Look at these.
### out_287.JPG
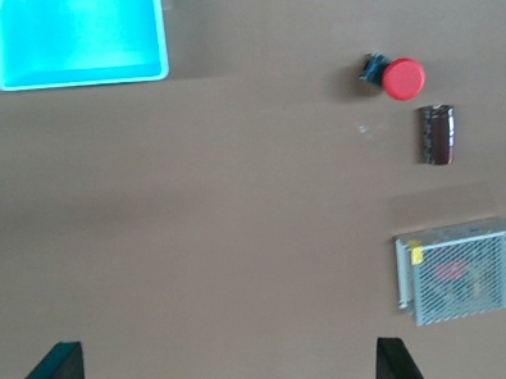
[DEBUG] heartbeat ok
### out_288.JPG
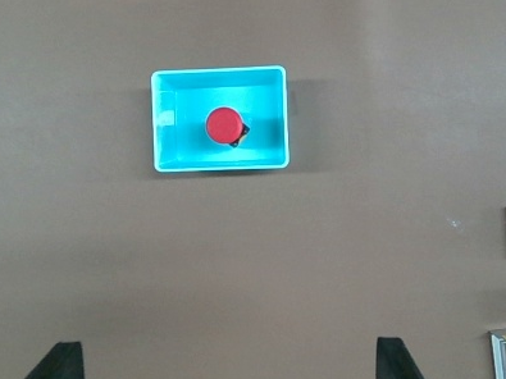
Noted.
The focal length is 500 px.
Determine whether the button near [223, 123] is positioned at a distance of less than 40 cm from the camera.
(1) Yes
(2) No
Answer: (2)
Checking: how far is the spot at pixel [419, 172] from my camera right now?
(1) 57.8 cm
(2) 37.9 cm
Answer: (1)
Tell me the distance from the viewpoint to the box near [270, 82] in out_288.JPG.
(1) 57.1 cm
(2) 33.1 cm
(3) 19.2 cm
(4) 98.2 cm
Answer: (1)
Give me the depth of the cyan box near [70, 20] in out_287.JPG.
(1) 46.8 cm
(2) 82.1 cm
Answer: (1)
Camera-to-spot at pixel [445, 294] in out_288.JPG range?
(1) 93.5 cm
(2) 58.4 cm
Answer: (2)
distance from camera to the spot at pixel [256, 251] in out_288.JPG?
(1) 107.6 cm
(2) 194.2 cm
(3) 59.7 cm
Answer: (3)
